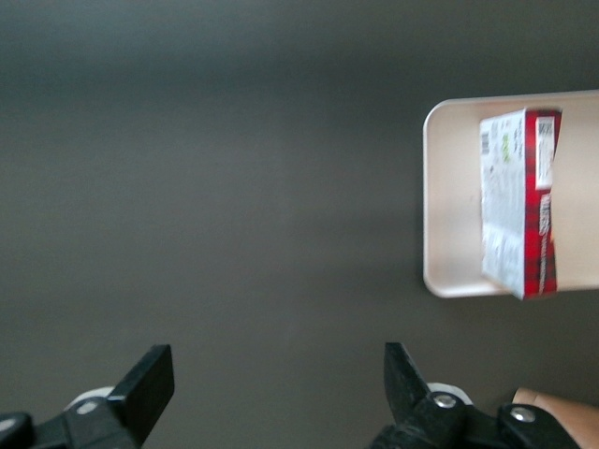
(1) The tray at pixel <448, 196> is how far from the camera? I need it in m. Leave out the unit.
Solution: 0.506
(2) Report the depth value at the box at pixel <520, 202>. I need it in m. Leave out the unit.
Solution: 0.417
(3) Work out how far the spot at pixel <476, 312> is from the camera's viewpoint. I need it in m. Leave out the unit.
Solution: 0.535
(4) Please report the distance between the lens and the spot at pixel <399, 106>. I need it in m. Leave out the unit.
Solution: 0.484
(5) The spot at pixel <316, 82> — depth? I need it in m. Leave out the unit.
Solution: 0.479
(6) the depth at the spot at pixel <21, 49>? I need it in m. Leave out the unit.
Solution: 0.470
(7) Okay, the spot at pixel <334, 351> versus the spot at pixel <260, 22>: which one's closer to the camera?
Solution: spot at pixel <260, 22>
